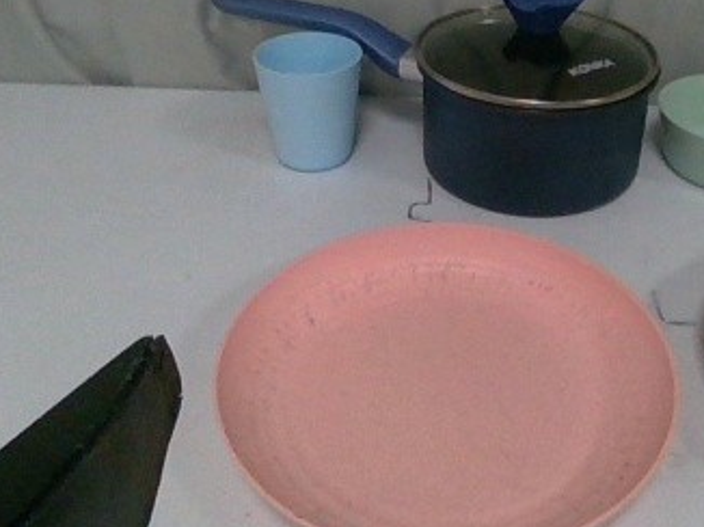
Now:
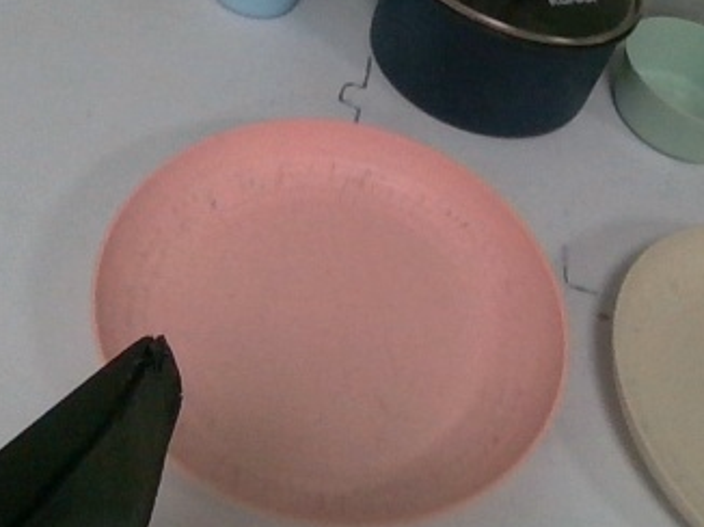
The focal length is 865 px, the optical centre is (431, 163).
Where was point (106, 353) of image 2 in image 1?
[237, 451]
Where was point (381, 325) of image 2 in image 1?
[490, 389]
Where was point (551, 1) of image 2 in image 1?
[572, 72]
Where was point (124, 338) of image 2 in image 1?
[250, 440]
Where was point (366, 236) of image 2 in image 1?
[458, 319]
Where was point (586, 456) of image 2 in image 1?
out of view
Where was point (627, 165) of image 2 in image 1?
[695, 211]
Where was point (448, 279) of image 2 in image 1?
[545, 338]
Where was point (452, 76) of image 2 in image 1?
[504, 166]
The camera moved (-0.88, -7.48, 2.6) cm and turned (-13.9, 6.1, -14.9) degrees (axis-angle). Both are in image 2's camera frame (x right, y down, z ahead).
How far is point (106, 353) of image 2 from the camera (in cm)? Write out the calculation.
Same point in image 1: (237, 451)
Lens distortion: small
Corrected for the turn = (237, 451) rotated by (13.9, -6.1, 14.9) degrees = (108, 169)
Parallax in y = 169 − 353 = -184 px
Pixels from centre = 169 − 163 = 6 px
Depth = (focal length × move down − pixels from centre × move ahead) / parallax = (865 × (-7.48) − 6 × 2.6) / (-184) = (-6470.2 − 15.6) / (-184) = -6485.8 / (-184) = 35.2 cm
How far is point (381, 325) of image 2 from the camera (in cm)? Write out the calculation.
Same point in image 1: (490, 389)
Lens distortion: small
Corrected for the turn = (490, 389) rotated by (13.9, -6.1, 14.9) degrees = (366, 172)
Parallax in y = 172 − 325 = -153 px
Pixels from centre = 172 − 163 = 9 px
Depth = (focal length × move down − pixels from centre × move ahead) / parallax = (865 × (-7.48) − 9 × 2.6) / (-153) = (-6470.2 − 23.4) / (-153) = -6493.6 / (-153) = 42.4 cm
